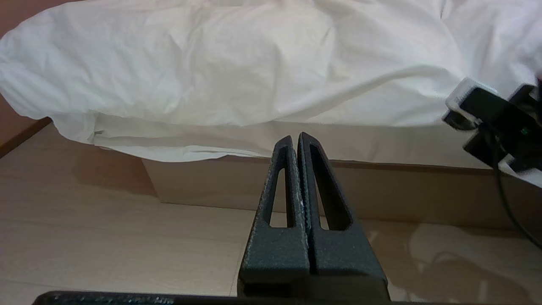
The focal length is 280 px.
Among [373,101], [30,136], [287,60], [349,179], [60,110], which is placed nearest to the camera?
[373,101]

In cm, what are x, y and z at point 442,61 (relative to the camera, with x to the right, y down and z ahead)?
(30.7, -17.0, 49.5)

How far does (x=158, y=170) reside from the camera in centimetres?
87.0

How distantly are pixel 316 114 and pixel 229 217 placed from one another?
1.855ft

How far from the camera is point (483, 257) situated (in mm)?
767

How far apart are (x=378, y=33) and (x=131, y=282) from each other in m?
0.887

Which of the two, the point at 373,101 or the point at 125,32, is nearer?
the point at 373,101

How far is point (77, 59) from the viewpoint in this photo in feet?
1.838

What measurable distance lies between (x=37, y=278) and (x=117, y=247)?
0.226 m

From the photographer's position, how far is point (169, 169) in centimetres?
85.6

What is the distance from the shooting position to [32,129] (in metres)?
1.342

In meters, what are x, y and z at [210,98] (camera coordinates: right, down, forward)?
(-0.131, -0.118, 0.573)

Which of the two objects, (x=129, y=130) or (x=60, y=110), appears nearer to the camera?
(x=60, y=110)

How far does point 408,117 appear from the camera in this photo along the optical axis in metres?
0.437

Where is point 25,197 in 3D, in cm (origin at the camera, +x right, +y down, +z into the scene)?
(-95.2, 16.4, 103.9)

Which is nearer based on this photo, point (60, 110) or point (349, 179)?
point (60, 110)

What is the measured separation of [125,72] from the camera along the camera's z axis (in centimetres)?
55.2

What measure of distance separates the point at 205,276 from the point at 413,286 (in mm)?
567

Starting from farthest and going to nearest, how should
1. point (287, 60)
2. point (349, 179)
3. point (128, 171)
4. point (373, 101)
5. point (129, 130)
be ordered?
point (128, 171), point (349, 179), point (129, 130), point (287, 60), point (373, 101)

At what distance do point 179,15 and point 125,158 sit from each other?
0.767 metres

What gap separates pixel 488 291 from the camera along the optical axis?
70.2 cm

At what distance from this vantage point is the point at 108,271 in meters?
0.806

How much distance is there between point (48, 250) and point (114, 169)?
357 mm
